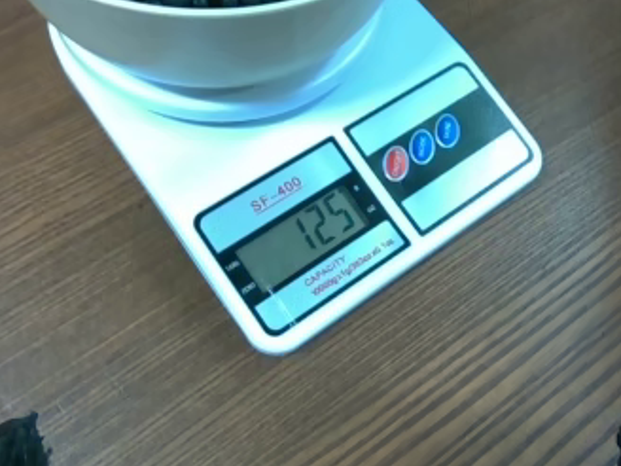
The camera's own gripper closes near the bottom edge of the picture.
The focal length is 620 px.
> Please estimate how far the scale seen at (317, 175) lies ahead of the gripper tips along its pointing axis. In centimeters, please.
16.4 cm
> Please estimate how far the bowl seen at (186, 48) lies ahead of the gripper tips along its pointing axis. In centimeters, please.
12.1 cm
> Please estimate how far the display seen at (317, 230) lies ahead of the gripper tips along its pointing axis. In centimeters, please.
14.8 cm
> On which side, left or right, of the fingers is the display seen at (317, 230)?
Left
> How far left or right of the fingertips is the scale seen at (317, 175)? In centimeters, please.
Left 1.1 cm
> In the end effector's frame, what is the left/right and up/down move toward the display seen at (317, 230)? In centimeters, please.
Left 1.1 cm and down 3.1 cm
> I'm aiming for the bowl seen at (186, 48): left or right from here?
Left
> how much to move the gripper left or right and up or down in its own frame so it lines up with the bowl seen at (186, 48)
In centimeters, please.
Left 4.8 cm and up 4.3 cm
